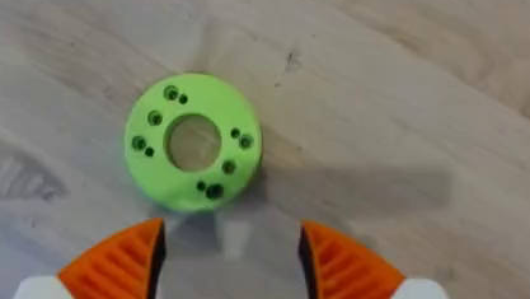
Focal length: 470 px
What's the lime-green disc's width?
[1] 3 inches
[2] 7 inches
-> [1]
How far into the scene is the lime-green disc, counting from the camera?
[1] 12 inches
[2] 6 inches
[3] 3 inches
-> [1]
